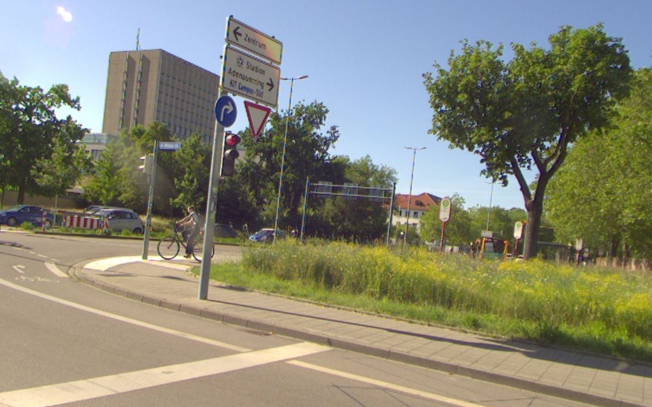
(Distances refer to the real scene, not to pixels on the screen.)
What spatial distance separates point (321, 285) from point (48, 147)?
155 feet

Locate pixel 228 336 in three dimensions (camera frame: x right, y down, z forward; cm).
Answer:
(-145, 191, 913)

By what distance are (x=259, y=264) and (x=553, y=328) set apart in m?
7.64

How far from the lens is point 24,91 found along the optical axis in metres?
52.7

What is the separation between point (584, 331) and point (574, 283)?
3.39 meters

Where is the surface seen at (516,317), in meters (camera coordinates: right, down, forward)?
(3.80, 2.22, 12.91)

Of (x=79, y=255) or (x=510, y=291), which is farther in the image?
(x=79, y=255)

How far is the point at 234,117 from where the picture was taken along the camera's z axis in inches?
482

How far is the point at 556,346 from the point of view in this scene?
1101 cm

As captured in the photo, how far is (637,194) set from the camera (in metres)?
44.0

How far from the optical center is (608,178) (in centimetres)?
4856

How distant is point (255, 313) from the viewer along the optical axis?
11.1m

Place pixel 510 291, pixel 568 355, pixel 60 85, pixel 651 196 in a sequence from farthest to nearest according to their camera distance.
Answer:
pixel 60 85 > pixel 651 196 > pixel 510 291 > pixel 568 355

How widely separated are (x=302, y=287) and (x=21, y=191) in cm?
4892

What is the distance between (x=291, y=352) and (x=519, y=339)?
467 cm

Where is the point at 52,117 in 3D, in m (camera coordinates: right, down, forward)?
(-24.72, -7.41, 55.33)

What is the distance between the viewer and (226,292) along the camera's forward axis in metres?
13.5

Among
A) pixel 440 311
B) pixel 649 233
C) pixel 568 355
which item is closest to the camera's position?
pixel 568 355

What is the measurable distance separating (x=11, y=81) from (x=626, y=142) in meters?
45.6

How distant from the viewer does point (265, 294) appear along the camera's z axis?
538 inches

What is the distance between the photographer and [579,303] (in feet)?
41.6

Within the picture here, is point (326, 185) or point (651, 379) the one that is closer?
point (651, 379)
